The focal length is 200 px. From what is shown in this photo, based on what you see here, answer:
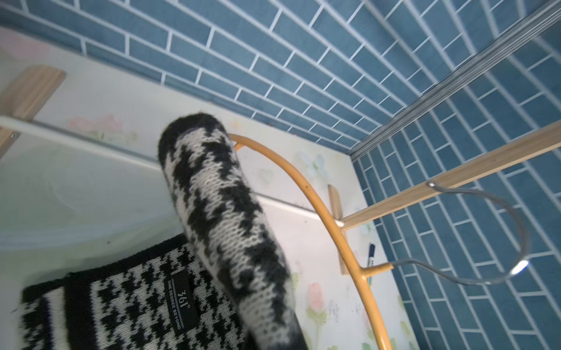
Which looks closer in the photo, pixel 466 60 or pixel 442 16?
pixel 442 16

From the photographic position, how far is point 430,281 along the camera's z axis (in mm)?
530

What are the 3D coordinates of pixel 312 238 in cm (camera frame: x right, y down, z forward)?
(8.7, 10.9, 44.4)

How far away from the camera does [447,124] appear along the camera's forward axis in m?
0.516

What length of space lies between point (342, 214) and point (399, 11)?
0.421 meters

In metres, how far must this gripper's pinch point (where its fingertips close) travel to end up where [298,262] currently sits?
0.317

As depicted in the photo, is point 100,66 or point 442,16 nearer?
point 100,66

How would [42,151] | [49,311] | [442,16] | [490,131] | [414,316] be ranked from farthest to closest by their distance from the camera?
[414,316] > [490,131] > [442,16] > [42,151] > [49,311]

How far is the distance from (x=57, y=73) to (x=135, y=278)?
31.4 centimetres

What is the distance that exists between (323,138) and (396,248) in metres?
0.397

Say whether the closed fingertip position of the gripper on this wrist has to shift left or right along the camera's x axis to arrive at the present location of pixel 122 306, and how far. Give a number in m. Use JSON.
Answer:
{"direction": "left", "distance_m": 0.165}

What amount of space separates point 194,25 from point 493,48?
657mm

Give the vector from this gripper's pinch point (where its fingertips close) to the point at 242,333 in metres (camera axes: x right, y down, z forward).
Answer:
(-0.034, 0.097, 0.117)

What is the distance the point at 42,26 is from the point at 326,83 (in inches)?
20.66

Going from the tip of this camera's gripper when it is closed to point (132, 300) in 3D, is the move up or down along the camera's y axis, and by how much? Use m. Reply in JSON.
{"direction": "down", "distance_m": 0.067}

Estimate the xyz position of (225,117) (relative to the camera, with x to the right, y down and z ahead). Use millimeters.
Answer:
(-112, -150, 451)

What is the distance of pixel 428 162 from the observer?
1.781 ft

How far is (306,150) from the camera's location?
58.5cm

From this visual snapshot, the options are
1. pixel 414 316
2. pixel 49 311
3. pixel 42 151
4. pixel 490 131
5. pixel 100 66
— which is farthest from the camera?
pixel 414 316

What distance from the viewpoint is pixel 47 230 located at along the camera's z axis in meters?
0.220

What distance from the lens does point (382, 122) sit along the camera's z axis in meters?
0.651

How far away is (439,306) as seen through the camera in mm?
512

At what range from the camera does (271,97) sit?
1.640 feet

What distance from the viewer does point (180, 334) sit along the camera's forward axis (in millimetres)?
215

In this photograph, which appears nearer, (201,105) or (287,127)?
(201,105)

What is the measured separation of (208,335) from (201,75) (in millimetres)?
431

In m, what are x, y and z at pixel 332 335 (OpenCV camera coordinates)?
(0.111, 0.262, 0.371)
